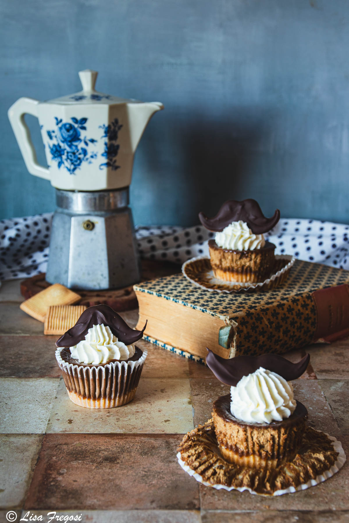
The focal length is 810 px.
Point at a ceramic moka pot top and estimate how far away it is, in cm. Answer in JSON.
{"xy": [83, 137], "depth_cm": 75.9}
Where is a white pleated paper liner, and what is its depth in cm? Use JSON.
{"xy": [216, 284], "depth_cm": 69.8}
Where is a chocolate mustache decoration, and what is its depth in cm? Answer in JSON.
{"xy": [252, 365], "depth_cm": 51.7}
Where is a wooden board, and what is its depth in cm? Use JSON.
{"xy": [106, 296], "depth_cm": 77.3}
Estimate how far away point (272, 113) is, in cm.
90.1
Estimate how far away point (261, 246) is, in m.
0.695
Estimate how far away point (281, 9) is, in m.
0.872
